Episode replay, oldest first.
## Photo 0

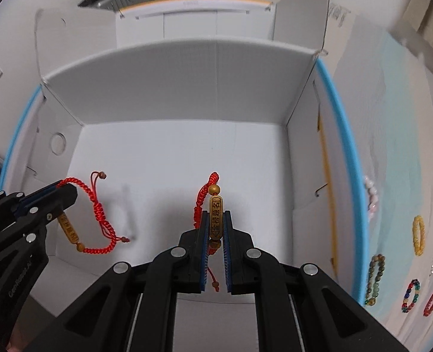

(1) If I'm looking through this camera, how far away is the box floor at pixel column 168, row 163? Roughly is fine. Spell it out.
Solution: Twenty-two centimetres
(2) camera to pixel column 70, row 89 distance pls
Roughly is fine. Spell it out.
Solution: Sixteen centimetres
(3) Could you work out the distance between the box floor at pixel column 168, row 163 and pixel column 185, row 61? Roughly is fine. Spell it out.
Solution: Twelve centimetres
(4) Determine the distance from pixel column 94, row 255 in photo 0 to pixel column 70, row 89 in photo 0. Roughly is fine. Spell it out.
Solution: Twenty-two centimetres
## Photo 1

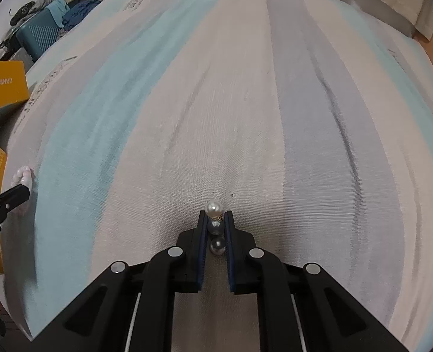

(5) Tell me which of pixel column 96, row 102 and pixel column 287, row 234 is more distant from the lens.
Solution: Pixel column 96, row 102
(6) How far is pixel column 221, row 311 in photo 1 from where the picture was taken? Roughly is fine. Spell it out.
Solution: Ten centimetres
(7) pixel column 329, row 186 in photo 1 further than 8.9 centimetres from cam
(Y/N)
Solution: Y
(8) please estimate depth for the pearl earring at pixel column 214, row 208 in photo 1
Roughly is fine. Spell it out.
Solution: Twelve centimetres
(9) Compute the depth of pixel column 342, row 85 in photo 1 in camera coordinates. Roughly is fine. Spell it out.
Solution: Nineteen centimetres
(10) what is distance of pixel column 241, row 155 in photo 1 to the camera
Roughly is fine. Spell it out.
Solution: Fifteen centimetres
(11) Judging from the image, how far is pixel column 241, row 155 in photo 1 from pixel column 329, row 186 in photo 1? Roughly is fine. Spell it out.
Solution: Eight centimetres
